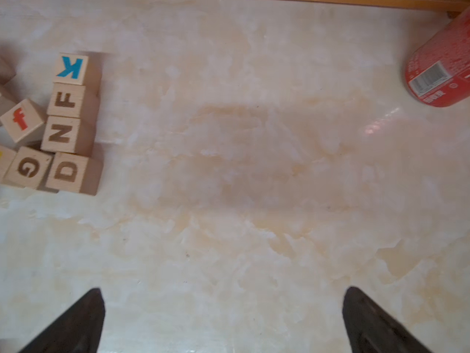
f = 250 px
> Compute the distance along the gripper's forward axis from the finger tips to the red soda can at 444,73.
18 centimetres
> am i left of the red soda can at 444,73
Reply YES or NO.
YES
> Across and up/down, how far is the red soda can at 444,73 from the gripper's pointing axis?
right: 21 centimetres, up: 6 centimetres
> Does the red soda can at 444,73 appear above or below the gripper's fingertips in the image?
above
